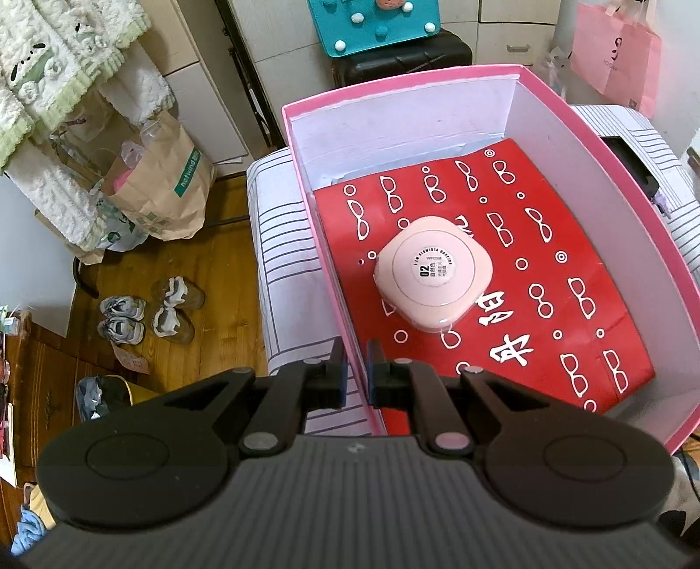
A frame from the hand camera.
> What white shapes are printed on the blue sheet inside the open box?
The sheet is red, not blue, and it is printed with white glasses shapes, circles and characters.
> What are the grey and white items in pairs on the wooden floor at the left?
Shoes
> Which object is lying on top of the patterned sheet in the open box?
The pink rounded case
> Distance from camera: which is greater, the point at x=583, y=159 or the point at x=193, y=103? Answer in a sentence.
Of the two, the point at x=583, y=159 and the point at x=193, y=103, the farther is the point at x=193, y=103.
> For this image, determine the depth of the pink rounded case located at x=433, y=278. Answer in a sentence.
By my estimate, the pink rounded case located at x=433, y=278 is 217 mm from the camera.
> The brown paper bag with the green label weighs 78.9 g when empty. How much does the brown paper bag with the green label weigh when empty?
The brown paper bag weighs 78.9 g when empty.
